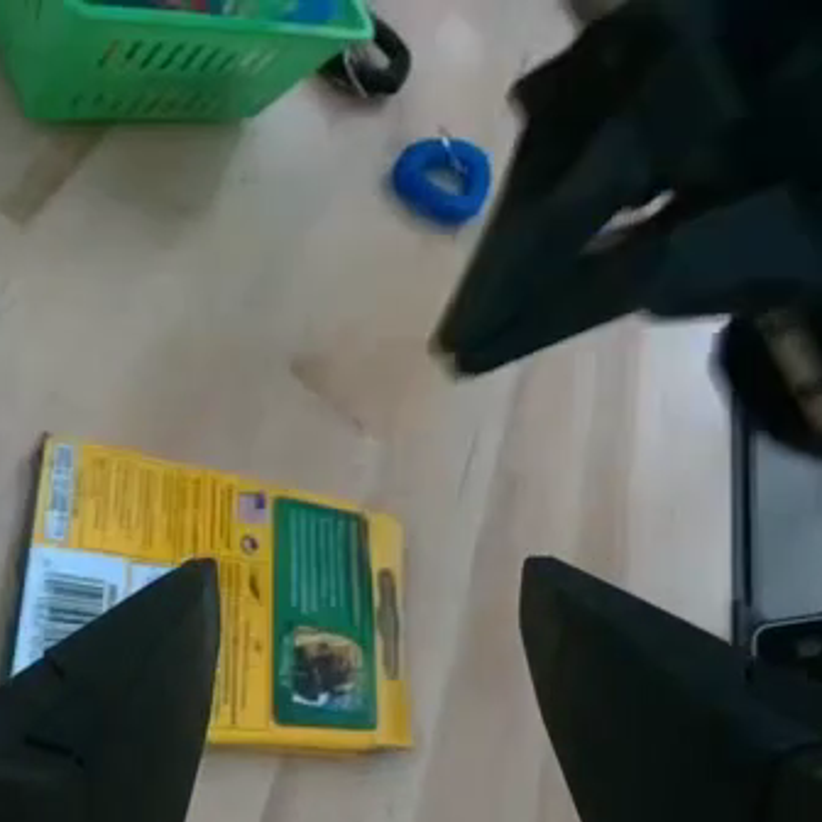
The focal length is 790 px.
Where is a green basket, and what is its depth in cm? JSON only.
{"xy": [106, 62], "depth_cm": 21.5}
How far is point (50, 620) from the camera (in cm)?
17.8
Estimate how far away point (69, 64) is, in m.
0.21
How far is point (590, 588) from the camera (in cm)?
9.4
